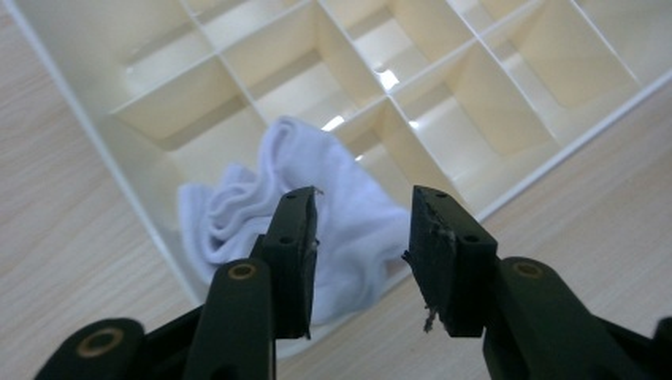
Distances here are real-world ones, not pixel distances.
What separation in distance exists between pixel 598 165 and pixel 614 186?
0.054 ft

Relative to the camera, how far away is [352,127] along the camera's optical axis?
0.18m

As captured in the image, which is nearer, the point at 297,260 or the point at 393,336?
the point at 297,260

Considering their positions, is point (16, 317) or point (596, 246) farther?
point (596, 246)

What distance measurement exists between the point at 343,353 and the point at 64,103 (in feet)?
0.73

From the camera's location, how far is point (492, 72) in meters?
0.18

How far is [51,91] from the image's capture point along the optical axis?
208 mm

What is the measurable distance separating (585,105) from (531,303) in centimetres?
19.9

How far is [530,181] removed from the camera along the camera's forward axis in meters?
0.14

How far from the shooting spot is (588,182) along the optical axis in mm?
220

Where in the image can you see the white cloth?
(317,197)

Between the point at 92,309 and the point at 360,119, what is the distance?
0.598 ft

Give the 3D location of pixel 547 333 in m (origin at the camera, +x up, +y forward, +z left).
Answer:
(-0.022, 0.051, -0.032)

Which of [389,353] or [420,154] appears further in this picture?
[389,353]

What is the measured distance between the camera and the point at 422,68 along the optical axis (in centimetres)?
22.1

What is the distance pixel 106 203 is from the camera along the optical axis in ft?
0.66

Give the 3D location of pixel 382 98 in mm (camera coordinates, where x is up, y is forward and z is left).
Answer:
(45, 169, -23)

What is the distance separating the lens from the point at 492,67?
0.18m
